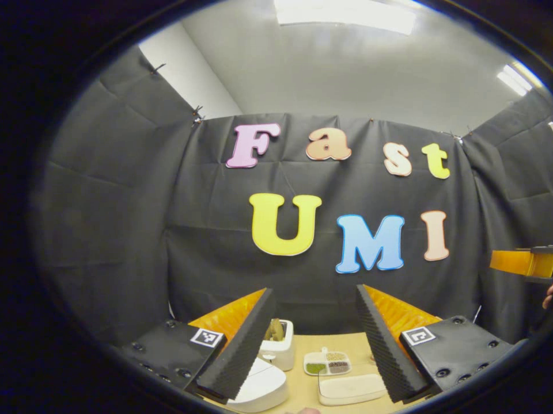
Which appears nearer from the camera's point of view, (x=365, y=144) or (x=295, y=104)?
(x=365, y=144)

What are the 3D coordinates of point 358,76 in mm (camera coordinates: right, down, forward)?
(882, -1869, 1548)

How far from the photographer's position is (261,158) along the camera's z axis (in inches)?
38.87

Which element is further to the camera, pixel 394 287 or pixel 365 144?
pixel 365 144

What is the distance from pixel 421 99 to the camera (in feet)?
4.798

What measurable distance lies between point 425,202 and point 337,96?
2.103 m

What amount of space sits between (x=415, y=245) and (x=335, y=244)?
0.430 metres

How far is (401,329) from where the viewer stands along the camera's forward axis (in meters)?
0.059

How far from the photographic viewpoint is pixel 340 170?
898mm

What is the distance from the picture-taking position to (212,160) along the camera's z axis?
102.3 cm

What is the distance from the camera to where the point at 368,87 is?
1.671 metres

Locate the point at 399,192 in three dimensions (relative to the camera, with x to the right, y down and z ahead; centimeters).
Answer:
(64.6, -9.0, 81.4)

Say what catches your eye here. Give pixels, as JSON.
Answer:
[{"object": "small divided dish", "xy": [328, 363]}, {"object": "light wooden table", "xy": [299, 391]}, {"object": "white chopstick holder", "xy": [256, 388]}]

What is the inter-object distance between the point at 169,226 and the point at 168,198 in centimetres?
18.5

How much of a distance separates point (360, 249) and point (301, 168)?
559 millimetres

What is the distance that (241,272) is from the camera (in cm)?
83.9

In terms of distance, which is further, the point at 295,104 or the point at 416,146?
the point at 295,104

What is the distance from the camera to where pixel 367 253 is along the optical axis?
766 mm
